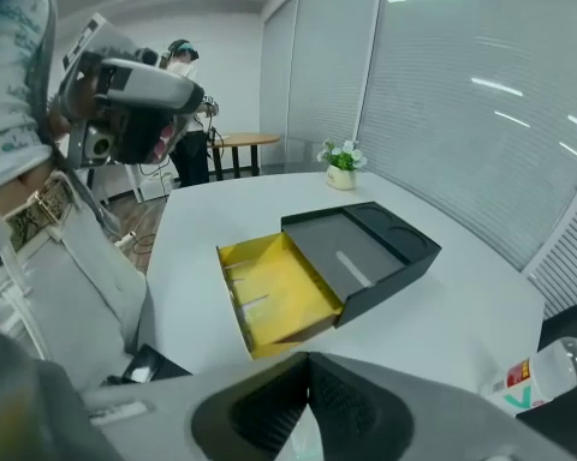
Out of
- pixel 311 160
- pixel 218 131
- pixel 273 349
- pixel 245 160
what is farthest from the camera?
pixel 245 160

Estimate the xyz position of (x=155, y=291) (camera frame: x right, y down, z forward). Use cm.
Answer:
(-24.4, 10.0, 28.3)

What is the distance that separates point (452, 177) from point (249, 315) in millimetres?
924

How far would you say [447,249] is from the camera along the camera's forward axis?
1.397ft

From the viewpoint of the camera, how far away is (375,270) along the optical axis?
0.837 feet

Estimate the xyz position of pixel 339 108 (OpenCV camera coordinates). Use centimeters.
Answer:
(34.0, -88.5, 118.0)

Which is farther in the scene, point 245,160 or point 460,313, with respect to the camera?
point 245,160

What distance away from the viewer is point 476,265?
0.366 metres

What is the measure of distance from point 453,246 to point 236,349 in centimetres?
64.4

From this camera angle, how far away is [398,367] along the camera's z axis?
17.7 cm

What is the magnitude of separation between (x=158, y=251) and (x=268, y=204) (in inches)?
12.93

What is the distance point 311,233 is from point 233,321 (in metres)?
0.198

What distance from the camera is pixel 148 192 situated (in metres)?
2.387

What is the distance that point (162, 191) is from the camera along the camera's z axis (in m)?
2.463

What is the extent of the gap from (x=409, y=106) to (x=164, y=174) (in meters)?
3.022

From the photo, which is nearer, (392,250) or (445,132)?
(392,250)

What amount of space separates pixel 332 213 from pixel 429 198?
2.236ft

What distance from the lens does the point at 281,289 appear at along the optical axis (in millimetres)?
290

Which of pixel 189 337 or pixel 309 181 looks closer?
pixel 189 337

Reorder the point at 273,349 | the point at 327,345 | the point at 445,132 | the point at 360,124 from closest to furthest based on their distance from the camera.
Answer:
1. the point at 273,349
2. the point at 327,345
3. the point at 445,132
4. the point at 360,124

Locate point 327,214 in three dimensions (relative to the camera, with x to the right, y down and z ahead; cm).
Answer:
(8.3, -3.6, 38.5)

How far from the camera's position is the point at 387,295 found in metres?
0.265

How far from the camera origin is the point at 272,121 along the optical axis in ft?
7.876
